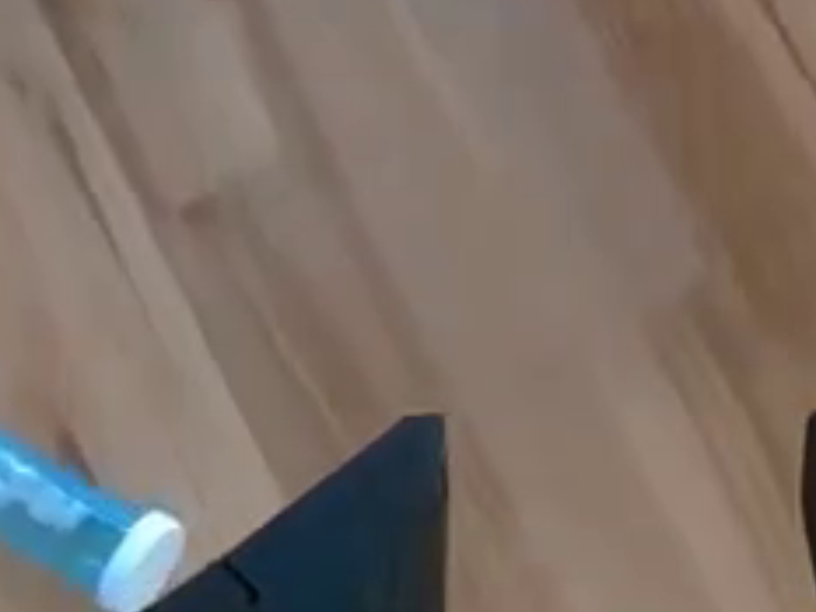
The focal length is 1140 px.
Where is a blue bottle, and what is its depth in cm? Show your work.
Location: (106, 540)
Edge pixels: (33, 558), (76, 473)
Span in the image = √((76 - 33)² + (558 - 473)²) = 95 px
Physical span ≈ 2.3 cm
Distance from the camera = focal length · physical span / span in the image = 1140 · 2.3 / 95 = 27.6 cm
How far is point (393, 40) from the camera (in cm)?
31.3
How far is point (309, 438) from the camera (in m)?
0.302
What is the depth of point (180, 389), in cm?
30.6
